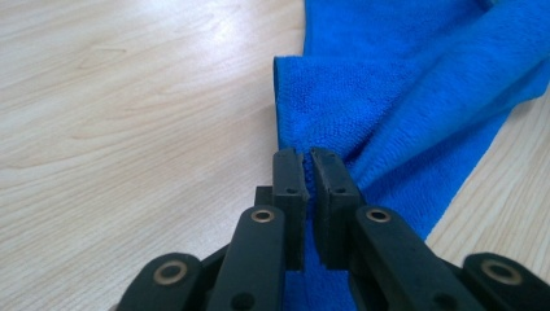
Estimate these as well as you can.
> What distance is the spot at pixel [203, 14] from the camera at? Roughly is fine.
22 cm
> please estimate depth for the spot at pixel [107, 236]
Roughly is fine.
13 cm
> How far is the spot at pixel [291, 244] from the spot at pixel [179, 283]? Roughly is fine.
3 cm
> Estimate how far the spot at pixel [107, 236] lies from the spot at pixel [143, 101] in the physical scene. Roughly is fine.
8 cm
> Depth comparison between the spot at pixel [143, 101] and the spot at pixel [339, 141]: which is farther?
the spot at pixel [143, 101]
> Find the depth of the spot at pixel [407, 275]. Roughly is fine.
5 cm
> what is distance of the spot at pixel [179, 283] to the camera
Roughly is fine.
5 cm
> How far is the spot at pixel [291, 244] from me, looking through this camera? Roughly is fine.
8 cm
